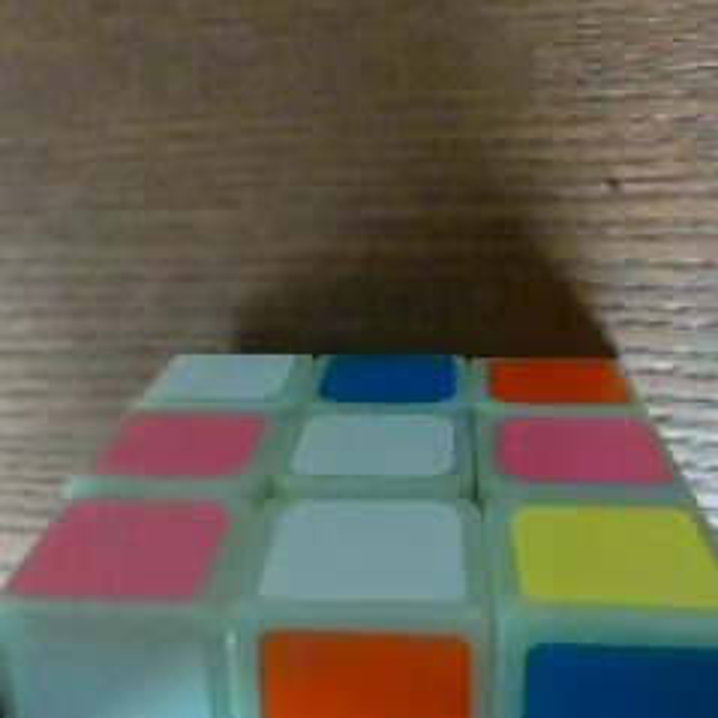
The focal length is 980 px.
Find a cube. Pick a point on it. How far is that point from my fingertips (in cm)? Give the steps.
Where the fingertips would meet: at (325, 648), depth: about 9.5 cm
Cube: at (359, 629), depth: about 6.9 cm
Forward = object depth - fingertip depth = 6.9 - 9.5 = -2.6 cm
Right of the fingertips: about 0.2 cm
Down from the fingertips: about -1.1 cm
Straight-line distance = sqrt(forward^2 + right^2 + down^2) = sqrt((-2.6)^2 + 0.2^2 + (-1.1)^2) = 2.8 cm
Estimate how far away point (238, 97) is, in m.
0.122
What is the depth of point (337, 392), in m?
0.110
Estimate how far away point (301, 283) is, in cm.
12.6
